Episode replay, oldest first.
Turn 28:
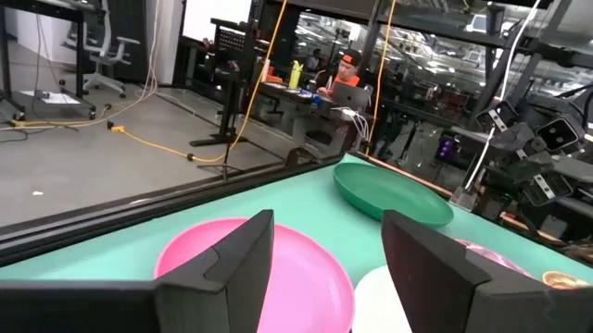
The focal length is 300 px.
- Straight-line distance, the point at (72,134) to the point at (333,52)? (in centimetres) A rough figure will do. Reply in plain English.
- It's about 275 cm.
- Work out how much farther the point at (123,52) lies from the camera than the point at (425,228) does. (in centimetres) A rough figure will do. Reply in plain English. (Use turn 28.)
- The point at (123,52) is farther by 334 cm.
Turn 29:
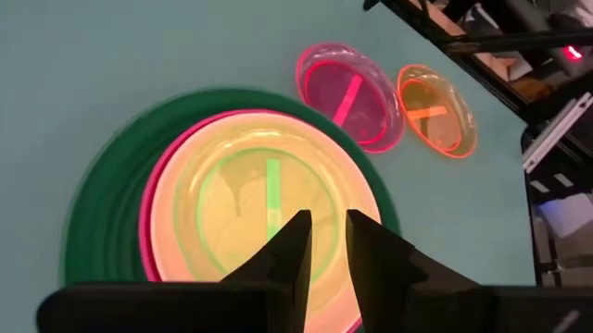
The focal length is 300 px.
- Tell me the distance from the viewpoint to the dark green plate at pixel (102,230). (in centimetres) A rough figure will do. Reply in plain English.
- Approximately 18 cm.
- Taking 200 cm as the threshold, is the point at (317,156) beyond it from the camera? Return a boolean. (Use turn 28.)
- false
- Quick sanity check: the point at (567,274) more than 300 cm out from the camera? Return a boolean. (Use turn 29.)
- false
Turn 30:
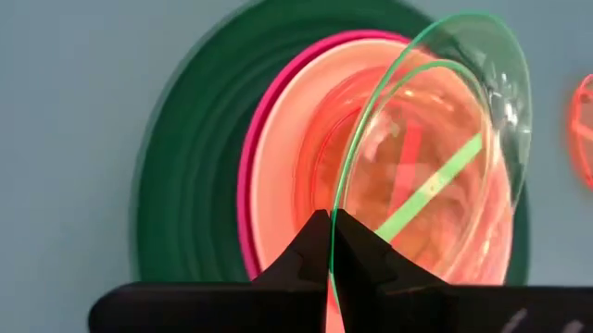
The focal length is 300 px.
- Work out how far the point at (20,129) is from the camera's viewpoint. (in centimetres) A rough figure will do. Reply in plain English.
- 12 cm from the camera.
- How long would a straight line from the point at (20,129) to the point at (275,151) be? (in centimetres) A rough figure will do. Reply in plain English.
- Around 10 cm.
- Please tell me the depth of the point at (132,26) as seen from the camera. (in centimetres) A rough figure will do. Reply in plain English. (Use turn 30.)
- Somewhere near 14 cm.
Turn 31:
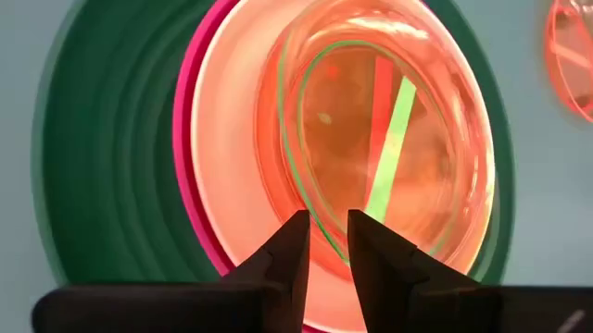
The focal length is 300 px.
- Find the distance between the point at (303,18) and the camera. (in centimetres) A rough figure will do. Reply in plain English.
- It's about 15 cm away.
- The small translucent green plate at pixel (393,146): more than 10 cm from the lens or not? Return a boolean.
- true
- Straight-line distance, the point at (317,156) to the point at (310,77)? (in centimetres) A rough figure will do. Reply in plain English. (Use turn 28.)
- I'd say 242 cm.
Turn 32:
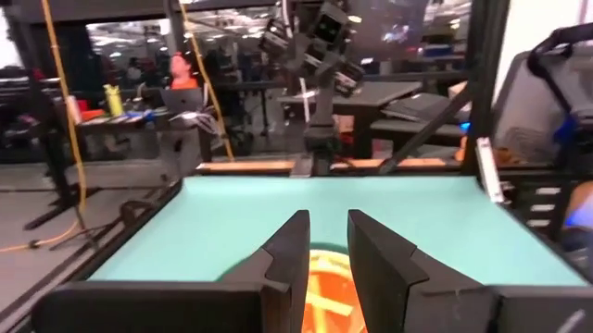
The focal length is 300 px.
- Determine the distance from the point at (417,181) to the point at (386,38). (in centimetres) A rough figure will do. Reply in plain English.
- ~66 cm
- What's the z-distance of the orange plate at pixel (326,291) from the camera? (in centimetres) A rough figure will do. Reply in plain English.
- Maybe 38 cm.
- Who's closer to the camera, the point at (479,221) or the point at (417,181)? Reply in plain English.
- The point at (479,221) is closer to the camera.
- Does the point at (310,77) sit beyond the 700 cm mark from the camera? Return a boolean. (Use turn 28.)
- false
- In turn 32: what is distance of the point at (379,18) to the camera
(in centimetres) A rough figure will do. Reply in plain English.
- Close to 104 cm.
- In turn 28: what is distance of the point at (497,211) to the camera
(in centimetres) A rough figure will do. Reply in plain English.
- That's 65 cm.
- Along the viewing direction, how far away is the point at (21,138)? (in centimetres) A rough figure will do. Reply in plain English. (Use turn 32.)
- It's 194 cm away.
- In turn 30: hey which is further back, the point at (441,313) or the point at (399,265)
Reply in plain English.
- My answer is the point at (399,265).
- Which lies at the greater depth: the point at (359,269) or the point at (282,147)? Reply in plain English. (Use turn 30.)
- It's the point at (282,147).
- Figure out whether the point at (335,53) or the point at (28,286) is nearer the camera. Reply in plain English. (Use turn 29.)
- The point at (28,286) is nearer the lens.
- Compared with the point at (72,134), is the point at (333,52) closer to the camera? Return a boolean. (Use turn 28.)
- false
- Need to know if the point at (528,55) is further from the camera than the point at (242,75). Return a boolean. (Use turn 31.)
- true
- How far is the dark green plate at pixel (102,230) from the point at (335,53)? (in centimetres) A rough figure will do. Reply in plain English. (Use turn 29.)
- About 32 cm apart.
